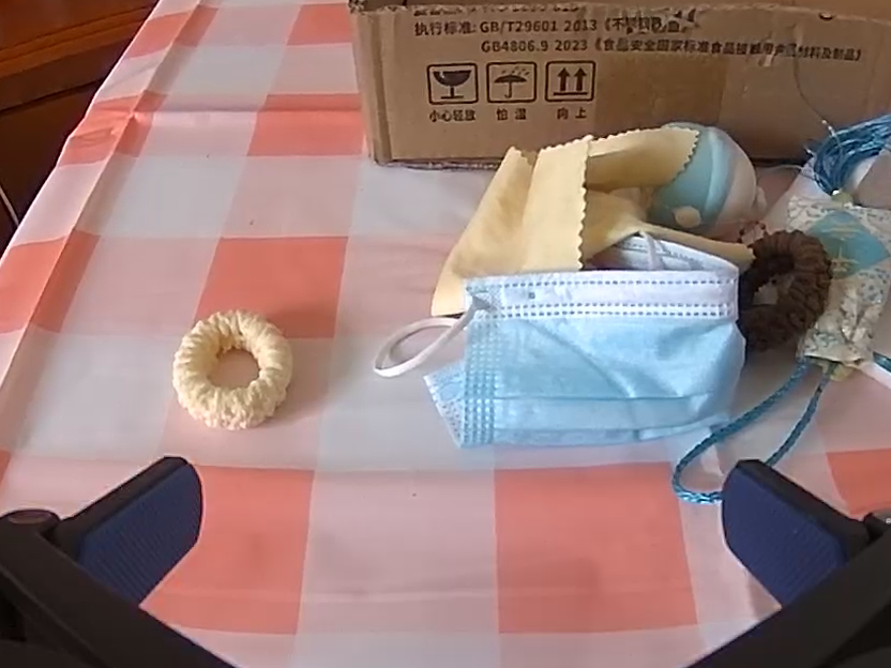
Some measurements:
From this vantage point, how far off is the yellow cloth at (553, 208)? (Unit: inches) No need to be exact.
10in
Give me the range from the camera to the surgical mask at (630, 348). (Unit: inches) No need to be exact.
9in
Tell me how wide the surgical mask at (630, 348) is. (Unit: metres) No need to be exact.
0.05m
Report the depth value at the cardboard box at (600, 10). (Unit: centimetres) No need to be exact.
30cm
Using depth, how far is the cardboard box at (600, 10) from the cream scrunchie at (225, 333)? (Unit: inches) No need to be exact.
7in
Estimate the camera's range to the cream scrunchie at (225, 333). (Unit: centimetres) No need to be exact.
27cm
